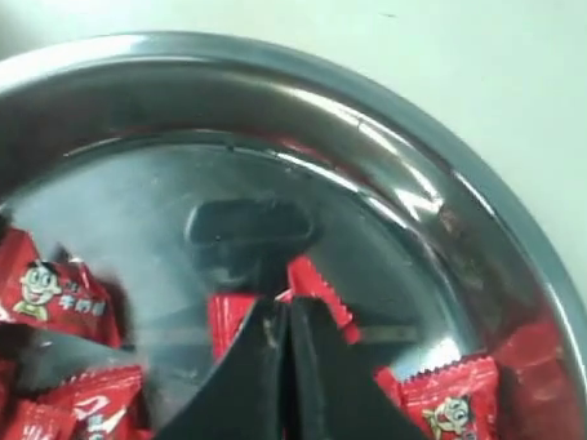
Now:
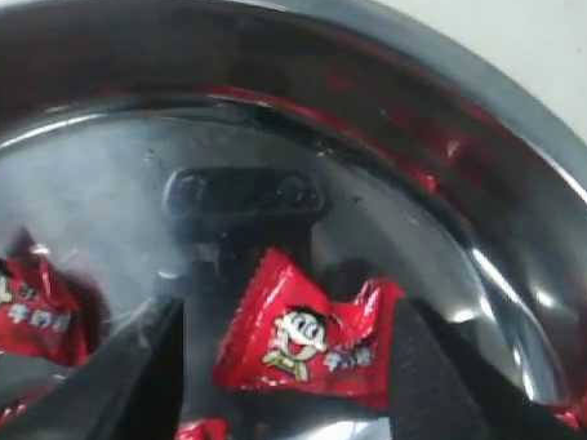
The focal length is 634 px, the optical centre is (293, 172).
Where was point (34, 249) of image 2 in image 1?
[69, 259]
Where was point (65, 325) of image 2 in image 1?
[100, 310]
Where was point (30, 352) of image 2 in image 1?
[76, 331]
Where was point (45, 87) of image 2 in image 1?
[71, 133]
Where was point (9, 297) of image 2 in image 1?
[59, 290]
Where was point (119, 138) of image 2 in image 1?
[129, 167]
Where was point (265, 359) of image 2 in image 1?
hidden
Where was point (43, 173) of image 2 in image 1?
[73, 198]
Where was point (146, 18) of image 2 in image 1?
[143, 78]
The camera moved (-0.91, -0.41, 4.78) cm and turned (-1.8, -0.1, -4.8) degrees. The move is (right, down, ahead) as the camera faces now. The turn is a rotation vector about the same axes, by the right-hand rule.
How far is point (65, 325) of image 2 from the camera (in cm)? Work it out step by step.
Match in image 1: (100, 310)
Lens distortion: small
With the camera's turn undone = (100, 310) rotated by (1.8, 0.1, 4.8) degrees = (92, 273)
Disparity in y = 273 - 325 = -52 px
Pixels from centre = 273 - 172 = 101 px
Depth = (focal length * move down - pixels from centre * move ahead) / disparity = (634 * (-0.41) - 101 * 4.78) / (-52) = (-259.94 - 482.78) / (-52) = -742.72 / (-52) = 14.3 cm
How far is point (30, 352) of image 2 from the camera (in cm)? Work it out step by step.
Match in image 1: (76, 331)
Lens distortion: small
With the camera's turn undone = (76, 331) rotated by (1.8, 0.1, 4.8) degrees = (67, 291)
Disparity in y = 291 - 352 = -61 px
Pixels from centre = 291 - 172 = 119 px
Depth = (focal length * move down - pixels from centre * move ahead) / disparity = (634 * (-0.41) - 119 * 4.78) / (-61) = (-259.94 - 568.82) / (-61) = -828.76 / (-61) = 13.6 cm
